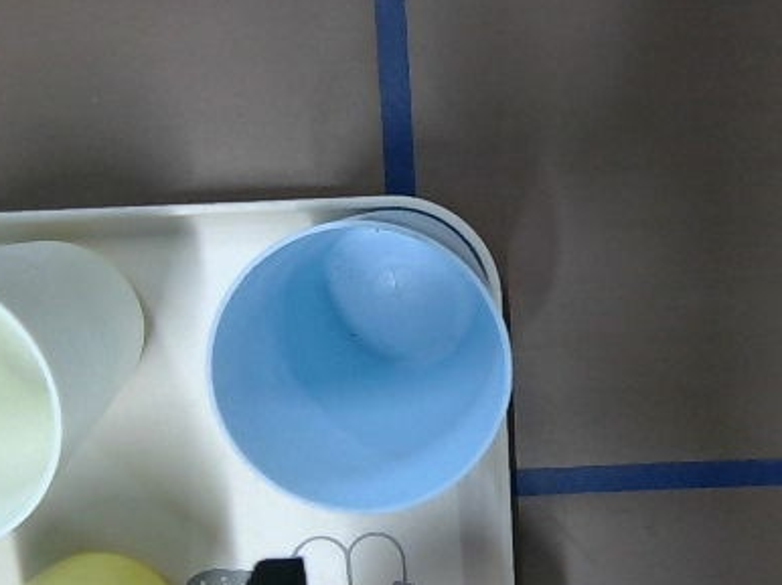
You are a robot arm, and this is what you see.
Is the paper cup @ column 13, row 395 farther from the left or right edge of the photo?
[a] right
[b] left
a
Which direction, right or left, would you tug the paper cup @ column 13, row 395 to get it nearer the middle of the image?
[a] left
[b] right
b
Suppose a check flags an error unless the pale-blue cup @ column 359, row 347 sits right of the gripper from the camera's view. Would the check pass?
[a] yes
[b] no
b
